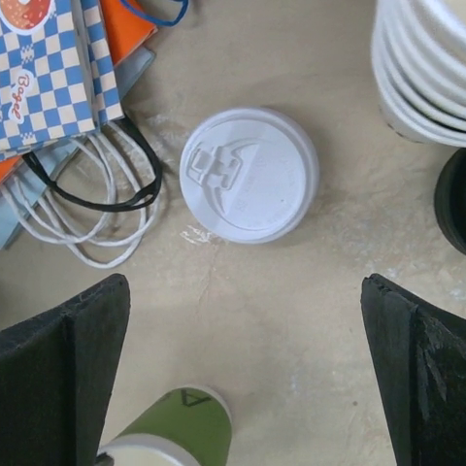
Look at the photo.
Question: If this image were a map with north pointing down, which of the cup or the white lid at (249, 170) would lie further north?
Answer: the cup

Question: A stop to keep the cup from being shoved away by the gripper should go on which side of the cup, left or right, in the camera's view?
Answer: left

